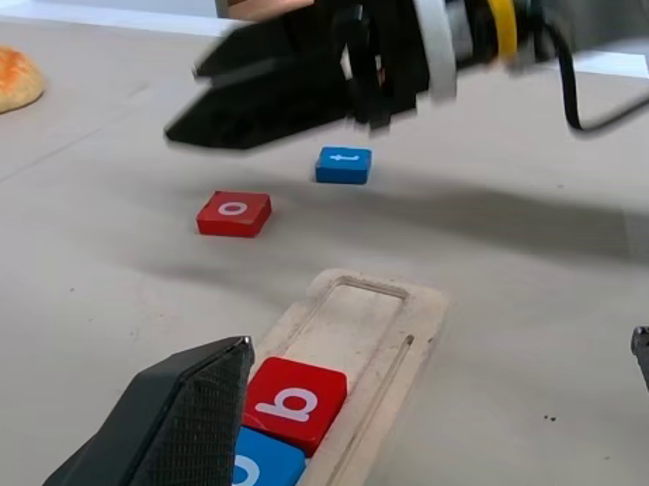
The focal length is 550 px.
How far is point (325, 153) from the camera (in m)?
0.336
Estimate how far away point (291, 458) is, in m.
0.164
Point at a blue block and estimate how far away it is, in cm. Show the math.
Location: (343, 162)
Edges: (315, 164), (370, 167)
Size in pixels = sqrt((370 - 315)^2 + (167 - 164)^2) = 55 px
Actual size: about 3.3 cm
Depth = focal length * actual size / size in pixels = 550 * 3.3 / 55 = 33.0 cm
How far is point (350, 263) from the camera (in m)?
0.264
